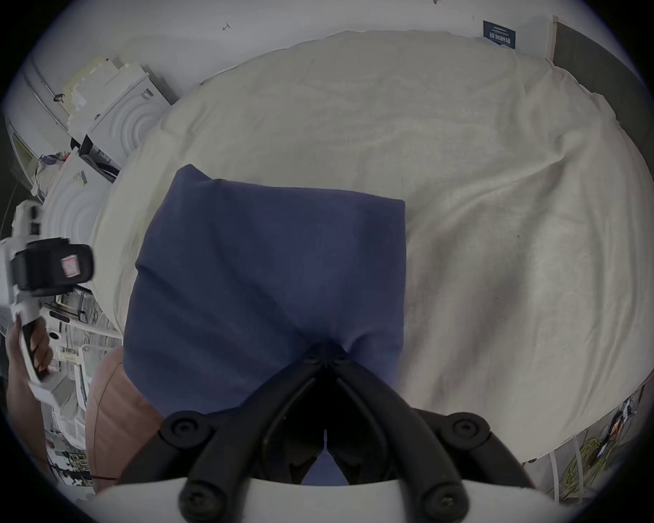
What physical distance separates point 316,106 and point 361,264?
8.58 inches

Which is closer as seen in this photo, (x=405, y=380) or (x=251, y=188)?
(x=405, y=380)

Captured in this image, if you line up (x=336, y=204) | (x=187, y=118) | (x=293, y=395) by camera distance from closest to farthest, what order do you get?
(x=293, y=395)
(x=336, y=204)
(x=187, y=118)

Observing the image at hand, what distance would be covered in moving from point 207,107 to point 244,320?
55.2cm

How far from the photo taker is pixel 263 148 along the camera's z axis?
196mm

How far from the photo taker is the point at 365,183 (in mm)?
147

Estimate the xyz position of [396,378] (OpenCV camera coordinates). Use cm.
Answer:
(4.0, 6.7, 10.0)

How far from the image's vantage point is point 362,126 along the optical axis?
170 mm

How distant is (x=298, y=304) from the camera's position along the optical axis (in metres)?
0.11

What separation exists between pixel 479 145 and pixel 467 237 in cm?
10.4

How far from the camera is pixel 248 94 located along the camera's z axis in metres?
0.29

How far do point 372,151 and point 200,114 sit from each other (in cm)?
47.6

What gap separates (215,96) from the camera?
0.39 metres

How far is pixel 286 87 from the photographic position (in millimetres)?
252

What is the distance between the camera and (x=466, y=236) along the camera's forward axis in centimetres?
11.4

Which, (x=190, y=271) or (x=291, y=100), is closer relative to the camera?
(x=190, y=271)

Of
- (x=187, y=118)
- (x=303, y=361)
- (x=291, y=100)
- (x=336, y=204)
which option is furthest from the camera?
(x=187, y=118)

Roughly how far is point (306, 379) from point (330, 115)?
241 mm

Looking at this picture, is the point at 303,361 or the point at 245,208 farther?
the point at 245,208

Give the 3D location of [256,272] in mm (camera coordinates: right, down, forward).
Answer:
(-42, 7, 117)

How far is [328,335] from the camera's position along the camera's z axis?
0.11 metres

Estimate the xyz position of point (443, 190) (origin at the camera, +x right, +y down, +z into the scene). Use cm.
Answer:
(8.5, -5.2, 12.7)

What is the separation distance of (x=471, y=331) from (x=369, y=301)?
67 millimetres
